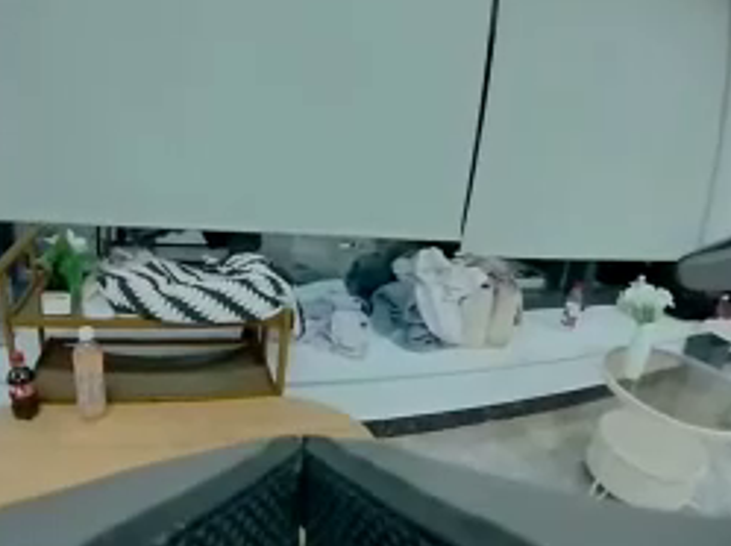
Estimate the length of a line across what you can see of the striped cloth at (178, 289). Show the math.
Real size ≈ 45.8 cm
Edges: (101, 292), (289, 287)
Size in pixels = √((289 − 101)² + (292 − 287)²) = 188 px
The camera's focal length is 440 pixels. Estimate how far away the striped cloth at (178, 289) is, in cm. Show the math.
Depth = focal length × real size / size in pixels = 440 × 45.8 / 188 = 107.2 cm
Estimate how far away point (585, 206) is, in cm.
185.1
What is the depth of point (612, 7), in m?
1.630
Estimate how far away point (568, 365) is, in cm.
182.5
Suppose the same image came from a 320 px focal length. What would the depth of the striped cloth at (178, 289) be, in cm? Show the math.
Depth = focal length × real size / size in pixels = 320 × 45.8 / 188 = 78.0 cm
